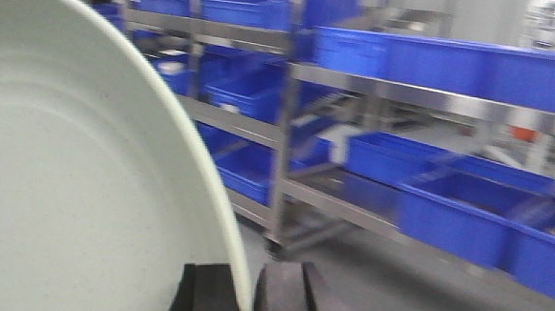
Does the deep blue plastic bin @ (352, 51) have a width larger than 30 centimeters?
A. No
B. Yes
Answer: A.
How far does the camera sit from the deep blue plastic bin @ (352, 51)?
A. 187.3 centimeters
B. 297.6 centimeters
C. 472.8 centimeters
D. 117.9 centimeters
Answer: A.
